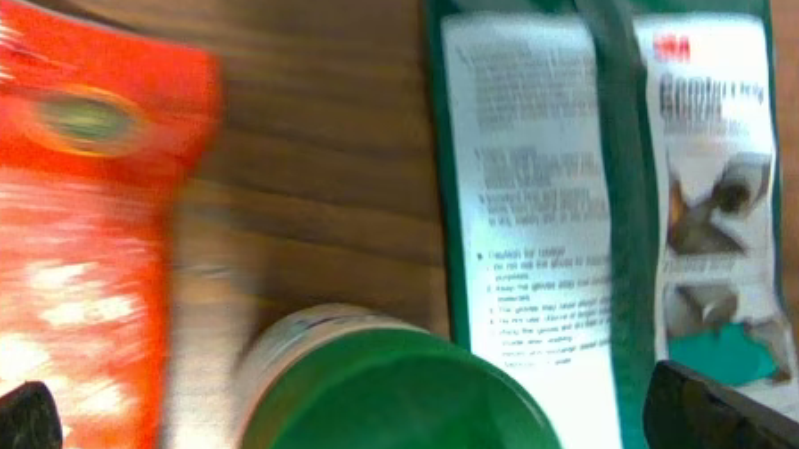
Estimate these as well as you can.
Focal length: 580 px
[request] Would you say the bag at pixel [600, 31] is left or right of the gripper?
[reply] right
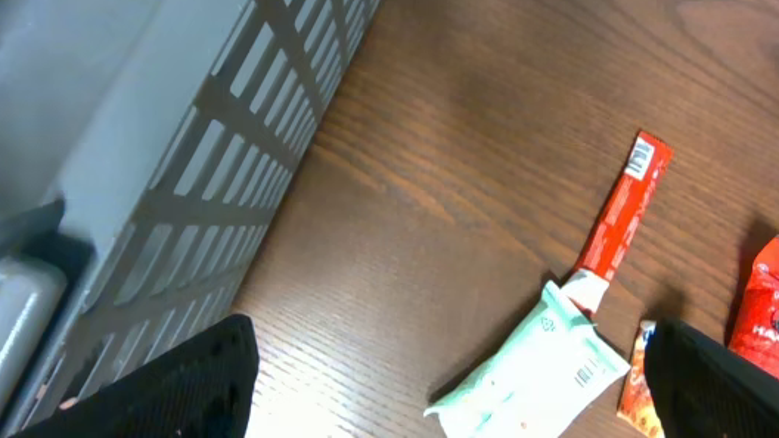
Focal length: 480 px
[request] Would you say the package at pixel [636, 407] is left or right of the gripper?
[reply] right
